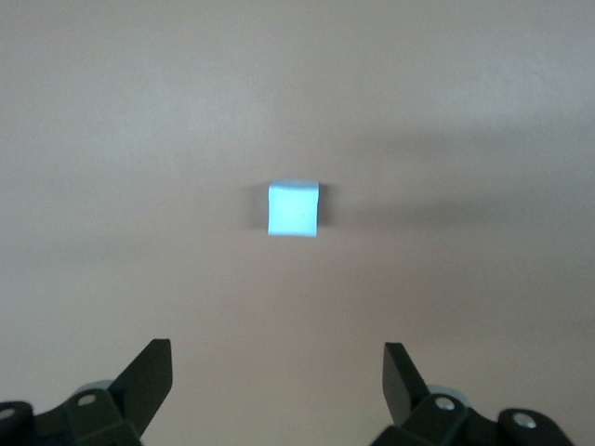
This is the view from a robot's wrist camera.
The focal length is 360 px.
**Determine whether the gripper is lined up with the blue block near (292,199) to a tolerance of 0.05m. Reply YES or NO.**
NO

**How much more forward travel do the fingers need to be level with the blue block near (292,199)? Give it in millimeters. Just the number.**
285

